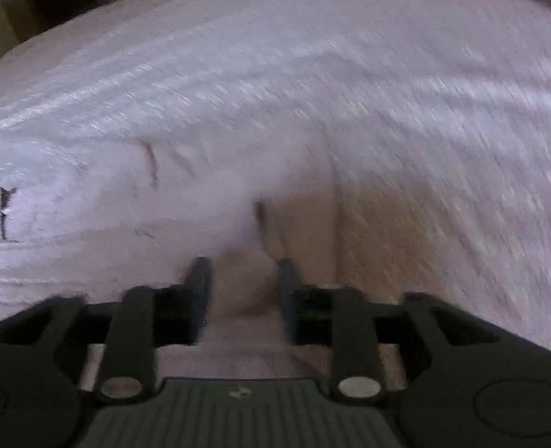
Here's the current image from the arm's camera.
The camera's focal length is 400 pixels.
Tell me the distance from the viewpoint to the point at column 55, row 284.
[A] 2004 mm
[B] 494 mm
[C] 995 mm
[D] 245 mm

D

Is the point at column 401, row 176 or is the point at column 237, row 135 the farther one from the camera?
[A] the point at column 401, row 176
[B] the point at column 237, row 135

B

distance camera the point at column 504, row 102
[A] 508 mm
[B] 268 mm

B

